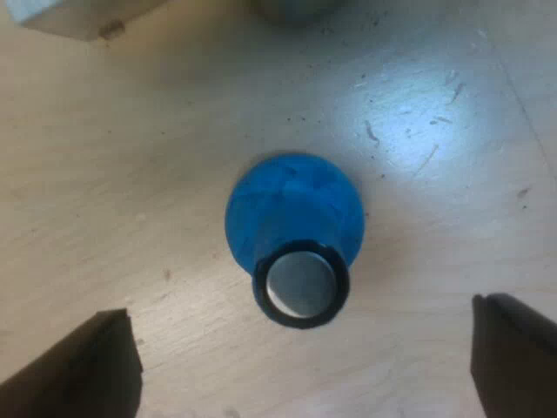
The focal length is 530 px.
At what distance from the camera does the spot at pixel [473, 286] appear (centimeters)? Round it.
It's about 20 cm away.
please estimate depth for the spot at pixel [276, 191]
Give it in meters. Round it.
Roughly 0.17 m.
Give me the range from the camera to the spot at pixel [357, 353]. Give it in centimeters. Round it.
21 cm, roughly.
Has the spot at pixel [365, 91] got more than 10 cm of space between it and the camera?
Yes
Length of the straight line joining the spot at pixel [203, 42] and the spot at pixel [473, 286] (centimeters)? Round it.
Estimated: 13 cm.
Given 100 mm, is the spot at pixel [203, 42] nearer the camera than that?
No
